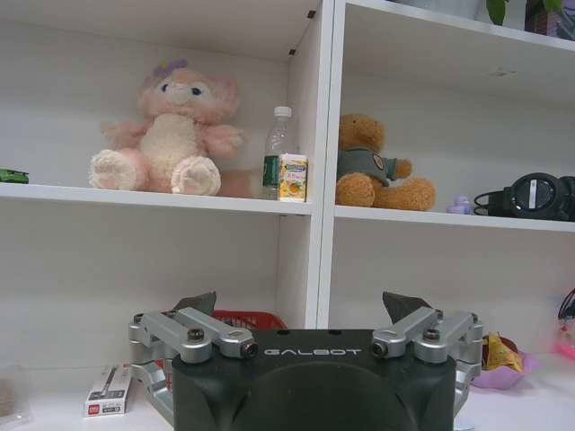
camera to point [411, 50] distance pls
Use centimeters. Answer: 69.3 cm.
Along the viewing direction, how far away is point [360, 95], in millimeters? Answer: 821 mm.
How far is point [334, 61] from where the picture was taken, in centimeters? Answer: 55.6 cm.
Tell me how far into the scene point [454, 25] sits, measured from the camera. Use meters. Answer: 0.602 m.
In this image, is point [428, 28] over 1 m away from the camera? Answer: No.
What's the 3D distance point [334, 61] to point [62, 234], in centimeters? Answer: 60.4 cm.
